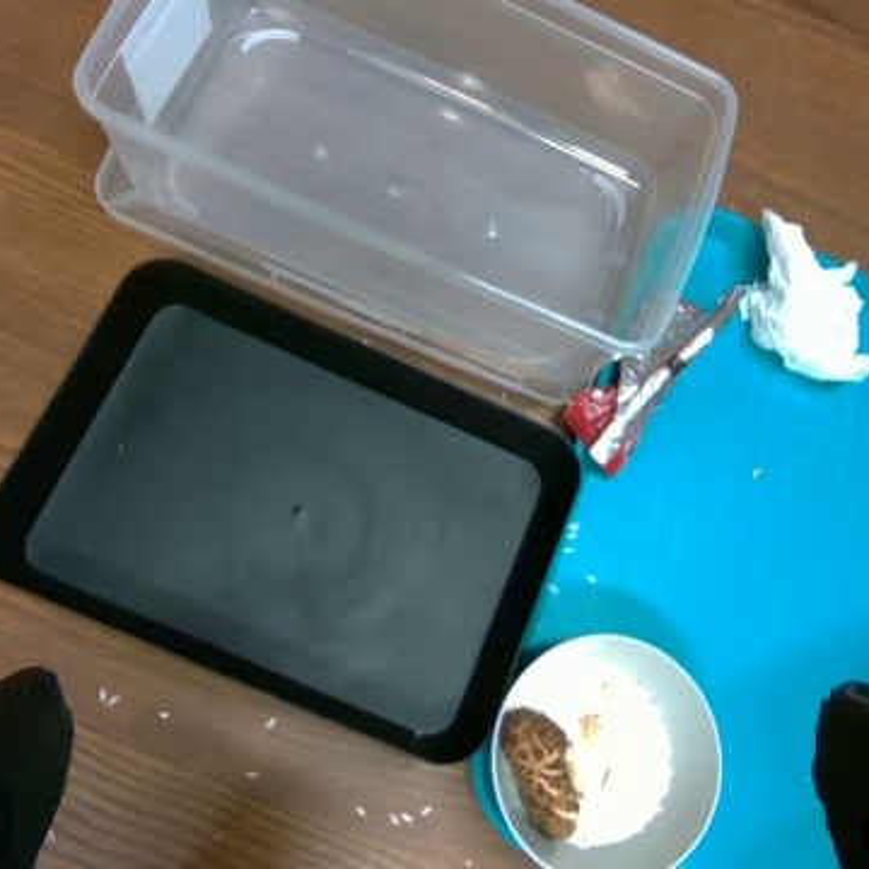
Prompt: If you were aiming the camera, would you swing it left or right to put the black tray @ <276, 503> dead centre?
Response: Left.

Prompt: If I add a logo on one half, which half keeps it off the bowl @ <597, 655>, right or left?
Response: Left.

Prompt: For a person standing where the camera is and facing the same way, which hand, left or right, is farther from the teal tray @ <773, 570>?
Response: Left.

